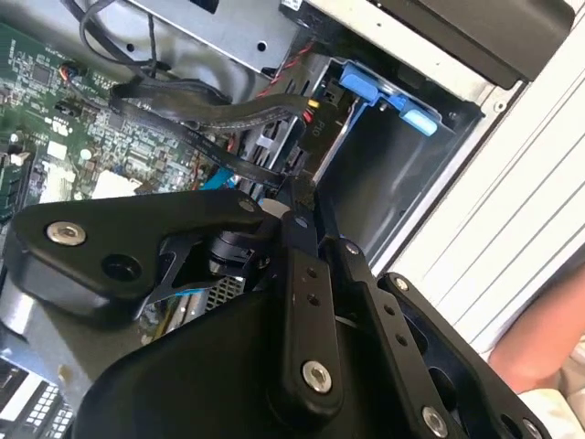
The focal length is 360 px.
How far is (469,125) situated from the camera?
0.511 ft

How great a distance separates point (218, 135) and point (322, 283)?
0.227 meters

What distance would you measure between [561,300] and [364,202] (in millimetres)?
511

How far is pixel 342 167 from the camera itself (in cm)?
28.8

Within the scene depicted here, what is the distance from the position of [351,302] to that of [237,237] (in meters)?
0.038

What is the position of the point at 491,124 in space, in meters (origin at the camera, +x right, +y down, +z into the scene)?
(0.084, -0.040, 0.151)

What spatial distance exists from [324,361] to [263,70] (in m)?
0.172

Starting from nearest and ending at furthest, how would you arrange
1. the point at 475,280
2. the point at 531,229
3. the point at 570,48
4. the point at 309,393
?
the point at 309,393 → the point at 570,48 → the point at 531,229 → the point at 475,280

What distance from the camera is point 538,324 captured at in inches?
21.87

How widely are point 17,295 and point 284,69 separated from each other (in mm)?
172

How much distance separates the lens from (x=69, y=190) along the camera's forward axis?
306 mm

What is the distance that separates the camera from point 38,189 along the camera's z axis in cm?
30.4

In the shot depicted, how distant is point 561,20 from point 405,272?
0.946 ft

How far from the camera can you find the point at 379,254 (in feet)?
0.606

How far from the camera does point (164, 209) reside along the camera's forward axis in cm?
9.1

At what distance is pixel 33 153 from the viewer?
0.950ft

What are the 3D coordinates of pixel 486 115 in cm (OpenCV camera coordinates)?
(8.1, -4.3, 14.9)

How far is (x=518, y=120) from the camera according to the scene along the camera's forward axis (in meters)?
0.325

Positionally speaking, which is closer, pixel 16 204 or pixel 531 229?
pixel 16 204

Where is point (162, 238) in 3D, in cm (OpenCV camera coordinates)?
(-3.0, 0.4, 8.2)

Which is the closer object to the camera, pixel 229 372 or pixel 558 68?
pixel 229 372

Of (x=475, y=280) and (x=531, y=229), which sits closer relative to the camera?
(x=531, y=229)

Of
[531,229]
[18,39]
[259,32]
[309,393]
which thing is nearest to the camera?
[309,393]
